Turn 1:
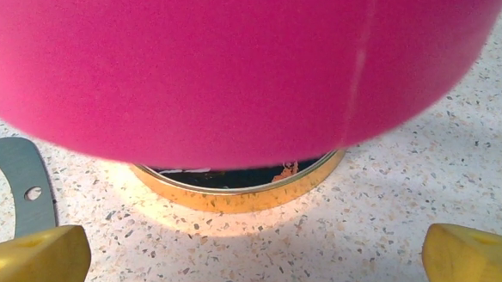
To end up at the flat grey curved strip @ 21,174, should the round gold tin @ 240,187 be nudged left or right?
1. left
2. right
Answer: 1. left
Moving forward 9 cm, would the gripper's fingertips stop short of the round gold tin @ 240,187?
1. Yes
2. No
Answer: 2. No
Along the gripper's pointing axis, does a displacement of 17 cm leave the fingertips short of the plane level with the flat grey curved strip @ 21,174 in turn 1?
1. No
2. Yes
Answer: 1. No
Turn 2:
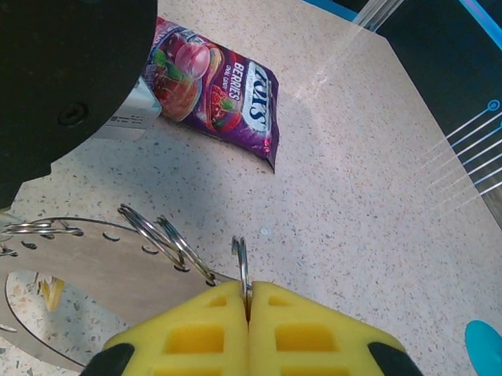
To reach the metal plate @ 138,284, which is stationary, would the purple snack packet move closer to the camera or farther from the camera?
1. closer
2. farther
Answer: 1. closer
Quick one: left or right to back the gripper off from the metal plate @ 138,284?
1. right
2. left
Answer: 1. right
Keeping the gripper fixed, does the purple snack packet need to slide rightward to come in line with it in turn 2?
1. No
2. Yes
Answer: 2. Yes
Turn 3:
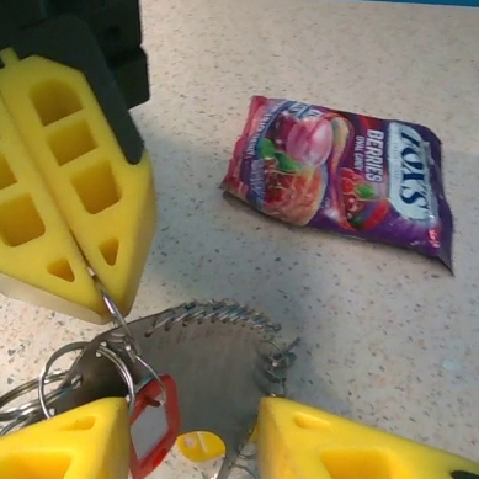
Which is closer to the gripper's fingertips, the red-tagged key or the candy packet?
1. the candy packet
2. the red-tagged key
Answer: 2. the red-tagged key
